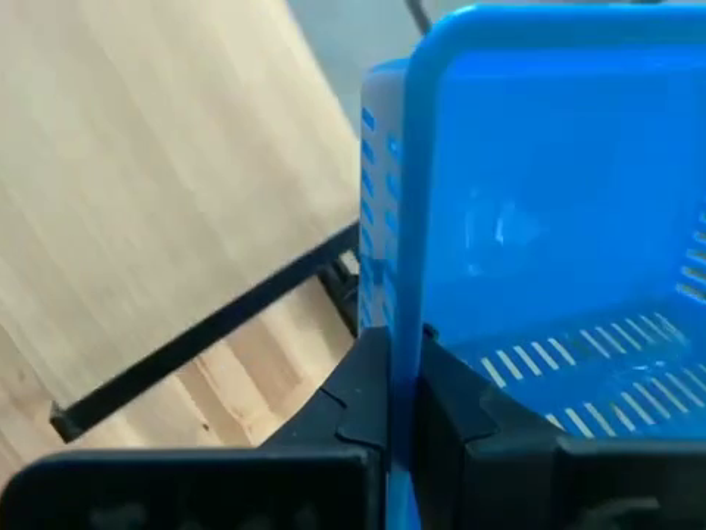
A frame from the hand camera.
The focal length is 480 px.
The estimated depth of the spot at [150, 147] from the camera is 36.7 cm.
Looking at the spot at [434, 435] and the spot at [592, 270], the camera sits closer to the spot at [434, 435].
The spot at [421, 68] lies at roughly 6.8 cm from the camera.
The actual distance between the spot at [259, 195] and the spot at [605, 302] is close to 29.2 cm.
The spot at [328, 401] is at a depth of 7.0 cm.
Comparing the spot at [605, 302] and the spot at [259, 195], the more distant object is the spot at [259, 195].
